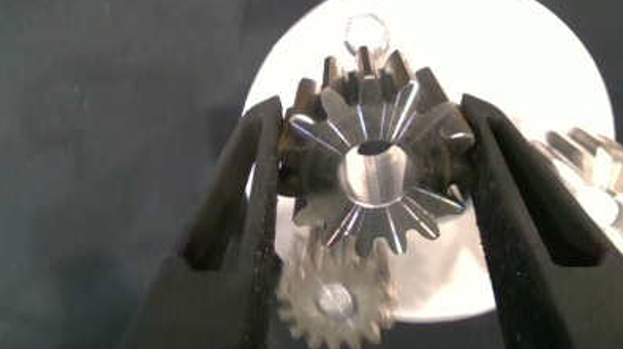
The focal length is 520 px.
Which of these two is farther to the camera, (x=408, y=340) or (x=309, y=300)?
(x=408, y=340)

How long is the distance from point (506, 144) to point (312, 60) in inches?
3.77

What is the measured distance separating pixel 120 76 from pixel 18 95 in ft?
0.145

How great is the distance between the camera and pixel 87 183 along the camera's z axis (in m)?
0.215

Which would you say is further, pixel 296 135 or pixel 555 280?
pixel 296 135

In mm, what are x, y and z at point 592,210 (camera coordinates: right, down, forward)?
(91, 12, 165)

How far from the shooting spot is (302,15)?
0.183 meters

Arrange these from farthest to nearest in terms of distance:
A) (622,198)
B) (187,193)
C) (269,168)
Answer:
(187,193)
(622,198)
(269,168)

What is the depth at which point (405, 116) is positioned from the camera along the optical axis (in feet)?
0.332

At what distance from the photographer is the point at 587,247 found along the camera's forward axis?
8.2 centimetres

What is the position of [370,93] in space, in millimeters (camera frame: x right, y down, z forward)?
(12, -16, 102)

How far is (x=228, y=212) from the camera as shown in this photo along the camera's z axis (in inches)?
3.59

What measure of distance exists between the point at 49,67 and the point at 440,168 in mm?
164

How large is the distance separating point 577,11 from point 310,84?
11.6 cm

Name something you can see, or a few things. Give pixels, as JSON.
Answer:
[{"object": "silver toothed larger gear", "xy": [373, 172]}]

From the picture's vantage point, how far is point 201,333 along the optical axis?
0.231 feet

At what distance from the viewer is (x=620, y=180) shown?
16.0 centimetres

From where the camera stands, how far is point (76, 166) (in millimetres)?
213
